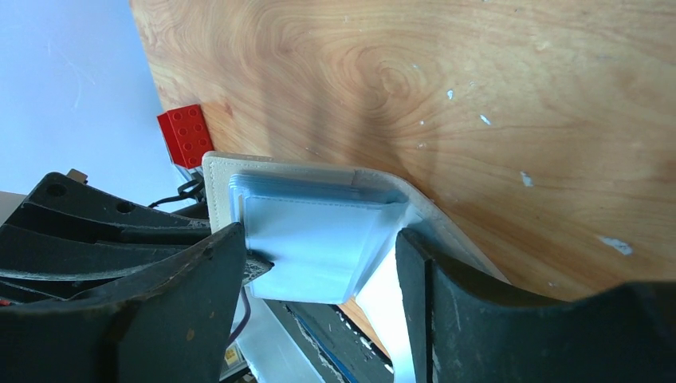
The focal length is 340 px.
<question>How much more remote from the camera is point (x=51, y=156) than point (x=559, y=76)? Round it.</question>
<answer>by 48 centimeters</answer>
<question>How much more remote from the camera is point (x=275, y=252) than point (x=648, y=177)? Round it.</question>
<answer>by 8 centimeters</answer>
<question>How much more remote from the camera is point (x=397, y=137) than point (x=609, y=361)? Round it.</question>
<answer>by 10 centimeters</answer>
